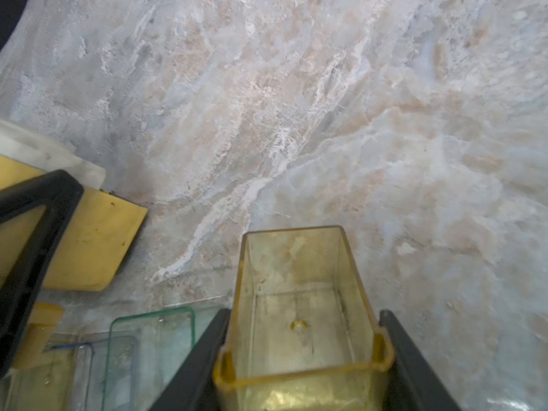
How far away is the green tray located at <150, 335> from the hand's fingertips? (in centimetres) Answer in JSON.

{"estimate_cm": 12.2}

